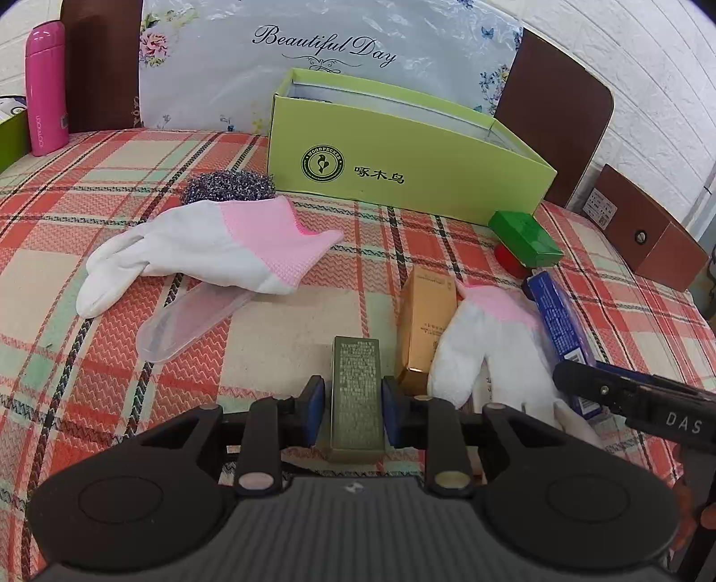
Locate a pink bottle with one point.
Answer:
(45, 85)

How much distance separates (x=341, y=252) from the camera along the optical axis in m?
0.24

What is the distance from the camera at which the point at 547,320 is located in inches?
7.82

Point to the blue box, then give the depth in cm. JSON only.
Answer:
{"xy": [560, 323], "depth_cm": 18.9}

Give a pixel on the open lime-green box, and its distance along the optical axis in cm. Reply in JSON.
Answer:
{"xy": [403, 175], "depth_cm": 27.9}

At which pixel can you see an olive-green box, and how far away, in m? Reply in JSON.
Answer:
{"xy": [357, 394], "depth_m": 0.141}

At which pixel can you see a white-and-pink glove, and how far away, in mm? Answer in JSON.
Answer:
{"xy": [488, 354], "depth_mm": 171}

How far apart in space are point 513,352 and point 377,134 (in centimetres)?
19.5

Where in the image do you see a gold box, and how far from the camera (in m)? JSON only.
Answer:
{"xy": [425, 327], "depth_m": 0.179}

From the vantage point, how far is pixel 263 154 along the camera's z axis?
32.7cm

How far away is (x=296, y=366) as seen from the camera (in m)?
0.17

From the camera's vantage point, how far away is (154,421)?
0.13 meters

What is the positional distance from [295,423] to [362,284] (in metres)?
0.14

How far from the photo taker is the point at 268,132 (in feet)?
1.28

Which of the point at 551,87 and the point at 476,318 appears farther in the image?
the point at 551,87

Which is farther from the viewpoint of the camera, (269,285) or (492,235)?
(492,235)

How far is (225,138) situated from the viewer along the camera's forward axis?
34.3 cm

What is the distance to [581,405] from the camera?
0.16m

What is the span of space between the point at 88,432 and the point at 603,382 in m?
0.26

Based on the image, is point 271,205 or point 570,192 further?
point 570,192

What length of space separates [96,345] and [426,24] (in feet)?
1.49

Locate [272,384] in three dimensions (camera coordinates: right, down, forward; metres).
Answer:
(-0.041, 0.042, 0.163)

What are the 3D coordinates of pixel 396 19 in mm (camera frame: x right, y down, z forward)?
(52, -338, 286)
